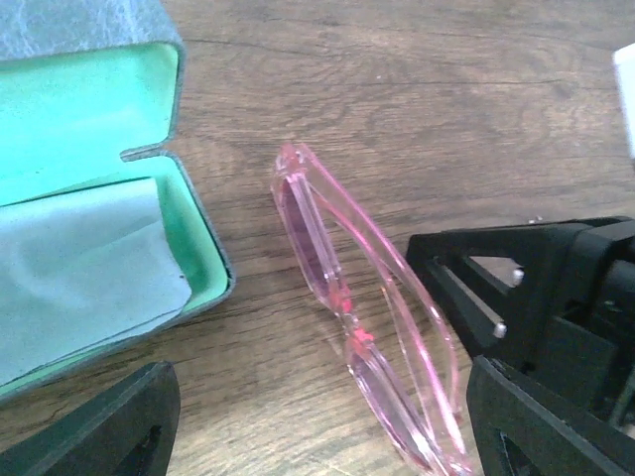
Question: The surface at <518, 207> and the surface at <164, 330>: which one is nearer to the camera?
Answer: the surface at <164, 330>

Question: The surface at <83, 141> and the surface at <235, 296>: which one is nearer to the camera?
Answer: the surface at <83, 141>

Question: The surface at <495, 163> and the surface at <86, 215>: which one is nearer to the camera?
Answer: the surface at <86, 215>

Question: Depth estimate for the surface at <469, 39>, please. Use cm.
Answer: roughly 27.5 cm

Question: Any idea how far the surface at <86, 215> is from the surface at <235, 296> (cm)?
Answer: roughly 6.5 cm

